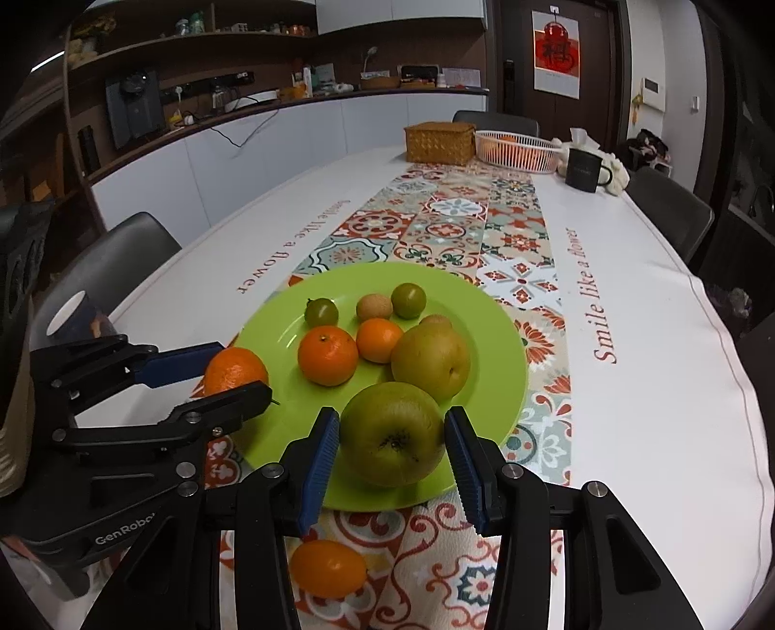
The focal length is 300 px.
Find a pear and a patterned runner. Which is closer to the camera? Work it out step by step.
Pear: at (430, 361), depth ≈ 16.2 cm
Patterned runner: at (436, 571), depth ≈ 11.8 cm
Compare the depths: 11.8 < 16.2
Answer: patterned runner
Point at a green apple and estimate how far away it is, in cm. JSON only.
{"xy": [392, 433], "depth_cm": 10.9}
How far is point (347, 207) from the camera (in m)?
0.455
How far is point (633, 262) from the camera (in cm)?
31.7
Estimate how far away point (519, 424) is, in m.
0.177
